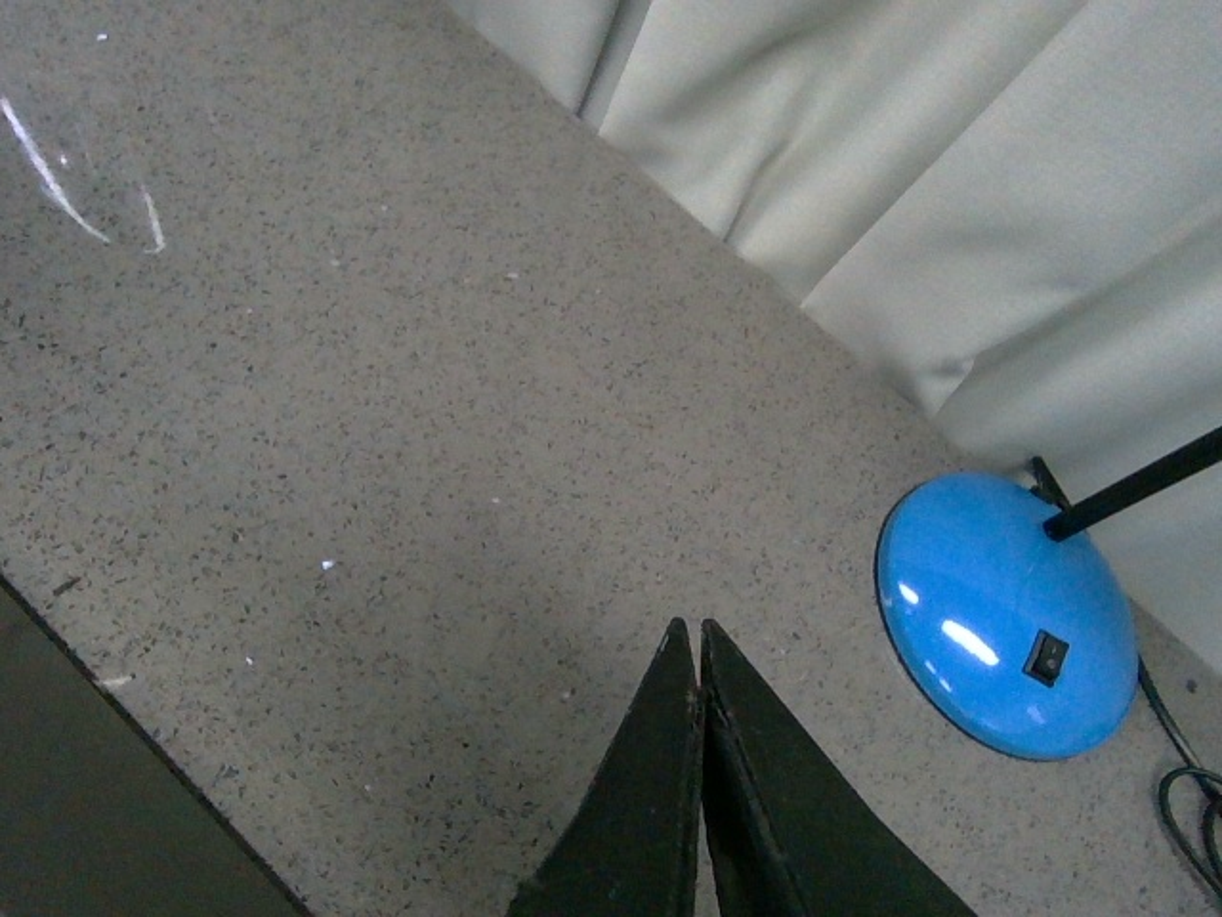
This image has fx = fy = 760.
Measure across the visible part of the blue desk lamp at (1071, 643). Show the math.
Real size ≈ 14.4 cm
Edge pixels: (1041, 460), (1089, 748)
Size in the image = √((1089 - 1041)² + (748 - 460)²) = 292 px
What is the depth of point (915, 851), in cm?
30.1
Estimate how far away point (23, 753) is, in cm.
22.5
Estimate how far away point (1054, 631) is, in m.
0.336
